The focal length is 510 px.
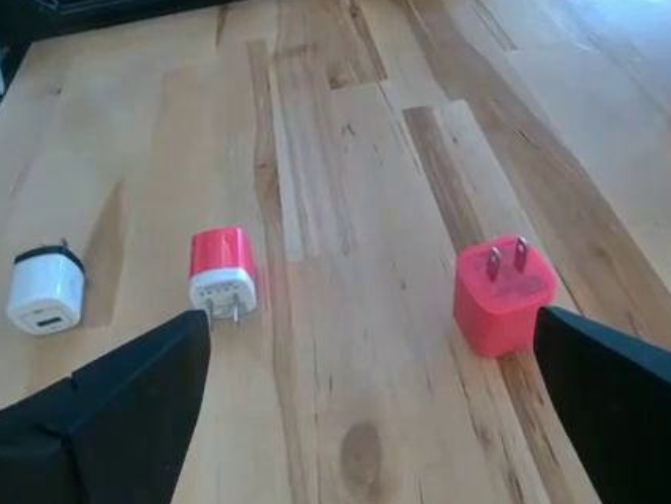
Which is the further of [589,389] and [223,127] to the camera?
[223,127]

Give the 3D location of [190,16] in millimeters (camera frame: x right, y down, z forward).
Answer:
(-138, -224, 481)

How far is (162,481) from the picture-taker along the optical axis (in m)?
0.08

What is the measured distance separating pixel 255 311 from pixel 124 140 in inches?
7.53

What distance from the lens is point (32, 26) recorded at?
479mm

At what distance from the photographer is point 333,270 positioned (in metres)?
0.27

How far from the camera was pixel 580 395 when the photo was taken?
0.09 metres

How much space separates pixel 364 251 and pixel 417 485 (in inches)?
4.70

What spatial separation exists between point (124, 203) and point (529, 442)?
26.5 centimetres

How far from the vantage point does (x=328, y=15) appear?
1.476 feet

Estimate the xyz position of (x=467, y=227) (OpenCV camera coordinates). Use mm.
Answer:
(71, -13, 277)

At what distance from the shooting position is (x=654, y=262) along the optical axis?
24.8 centimetres

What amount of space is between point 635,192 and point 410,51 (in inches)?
7.92

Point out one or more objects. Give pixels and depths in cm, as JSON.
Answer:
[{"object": "pink adapter", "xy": [504, 297], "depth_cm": 20.3}, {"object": "red adapter", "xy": [220, 271], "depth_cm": 23.9}, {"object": "white adapter", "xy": [48, 290], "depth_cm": 24.9}]

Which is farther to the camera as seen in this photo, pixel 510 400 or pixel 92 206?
pixel 92 206

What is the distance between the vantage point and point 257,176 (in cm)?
32.5

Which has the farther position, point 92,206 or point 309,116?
point 309,116

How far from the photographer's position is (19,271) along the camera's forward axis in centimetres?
25.7
